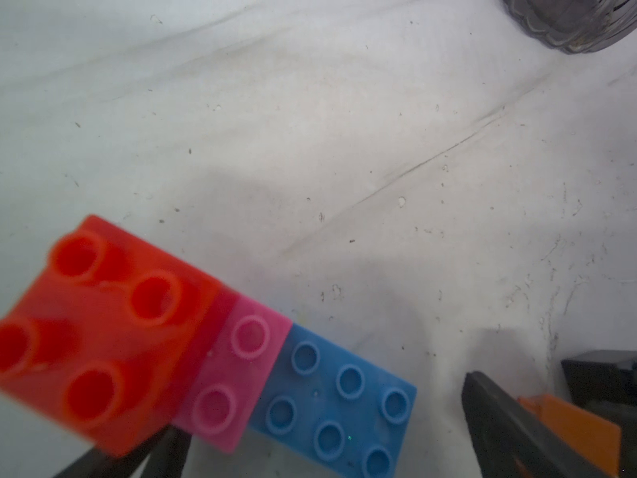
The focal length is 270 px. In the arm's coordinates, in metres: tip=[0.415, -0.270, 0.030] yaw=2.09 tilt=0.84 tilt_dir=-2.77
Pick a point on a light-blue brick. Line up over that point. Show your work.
Light-blue brick: at (340, 397)
Spot straight below the gripper: (335, 387)
Error right in the picture ~ 0.000 m
Error up in the picture ~ -0.001 m
Picture right, in the arm's axes = (cos(yaw), sin(yaw)) = (cos(2.09), sin(2.09)) = (-0.496, 0.868)
Picture up, in the arm's axes = (-sin(yaw), cos(yaw)) = (-0.868, -0.496)
Move = error right * picture right + error up * picture up = 0.000 * (-0.496, 0.868) + (-0.001) * (-0.868, -0.496) = (0.001, 0.000) m
New position = tip + move = (0.415, -0.270) + (0.001, 0.000) = (0.416, -0.270) m
Distance to move = sqrt(0.001**2 + 0.000**2) = 0.001 m
Lined up to begin with (within 0.02 m)? 0.001 < 0.02, so yes
